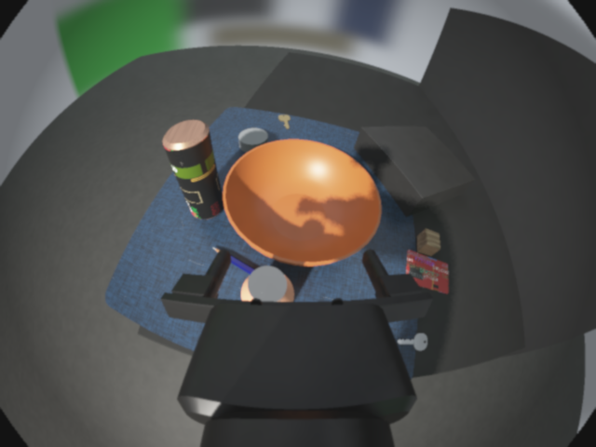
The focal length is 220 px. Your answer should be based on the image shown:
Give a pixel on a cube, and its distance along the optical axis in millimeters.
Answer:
(428,242), 284 millimeters

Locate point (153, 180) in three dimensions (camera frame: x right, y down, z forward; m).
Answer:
(-0.968, -0.290, 1.214)

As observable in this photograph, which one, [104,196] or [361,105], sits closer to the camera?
[361,105]

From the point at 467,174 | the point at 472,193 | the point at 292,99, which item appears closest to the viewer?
the point at 467,174

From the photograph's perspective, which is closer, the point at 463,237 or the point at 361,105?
the point at 463,237

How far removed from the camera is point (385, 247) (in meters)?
0.304

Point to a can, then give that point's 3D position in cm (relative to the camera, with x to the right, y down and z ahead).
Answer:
(195,167), at (-10.9, -6.0, 20.8)

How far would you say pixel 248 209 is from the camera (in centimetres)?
28.5

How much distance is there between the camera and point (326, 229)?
30.3 cm

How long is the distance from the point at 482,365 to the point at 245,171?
5.276 ft

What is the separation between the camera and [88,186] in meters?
1.118

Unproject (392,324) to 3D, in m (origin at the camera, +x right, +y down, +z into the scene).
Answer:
(0.122, 0.131, 0.243)

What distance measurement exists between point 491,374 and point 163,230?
1.769 metres

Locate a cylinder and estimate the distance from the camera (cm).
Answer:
(252,139), 36.9 cm

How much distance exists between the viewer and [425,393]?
0.722 metres

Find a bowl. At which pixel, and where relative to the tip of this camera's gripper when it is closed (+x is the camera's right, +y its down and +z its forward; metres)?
(302, 202), offset (0.007, -0.053, 0.185)

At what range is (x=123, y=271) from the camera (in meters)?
0.231

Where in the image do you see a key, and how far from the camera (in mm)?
[415,342], 228 mm

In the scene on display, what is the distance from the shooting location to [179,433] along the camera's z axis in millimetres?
521

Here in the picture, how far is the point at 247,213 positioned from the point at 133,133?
6.680 ft

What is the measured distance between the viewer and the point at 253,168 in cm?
30.0

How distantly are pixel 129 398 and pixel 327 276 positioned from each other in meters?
1.132

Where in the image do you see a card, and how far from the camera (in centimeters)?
(427, 271), 28.9 centimeters
